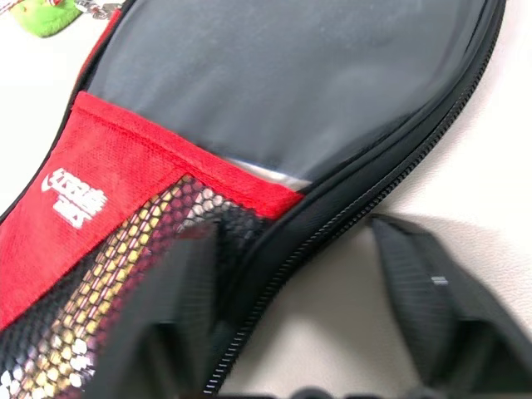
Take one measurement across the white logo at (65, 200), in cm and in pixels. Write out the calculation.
Physical size ~ 1.5 cm
Edges: (56, 210), (83, 183)
Size in the image = sqrt((83 - 56)**2 + (210 - 183)**2) = 38 px
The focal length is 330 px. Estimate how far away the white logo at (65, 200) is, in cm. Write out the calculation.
Distance from the camera = focal length * physical size / size in the image = 330 * 1.5 / 38 = 13.0 cm
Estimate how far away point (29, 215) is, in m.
0.133
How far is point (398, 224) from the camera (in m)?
0.088
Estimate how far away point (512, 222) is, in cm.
9.3
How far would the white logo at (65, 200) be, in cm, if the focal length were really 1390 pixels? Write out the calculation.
Distance from the camera = focal length * physical size / size in the image = 1390 * 1.5 / 38 = 54.9 cm
